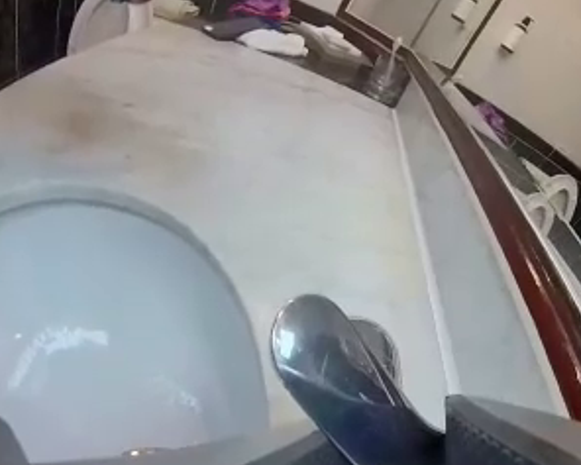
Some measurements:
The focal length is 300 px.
pixel (228,103)/pixel (175,230) farther from lens:
pixel (228,103)
pixel (224,48) z distance from camera (centimetres):
64.5
camera-to-pixel (269,10) distance (centimetres):
94.8
pixel (444,57) depth (centimetres):
105.3
pixel (432,42) camera depth (centimetres):
104.3
pixel (572,179) depth estimate (centimetres):
99.1
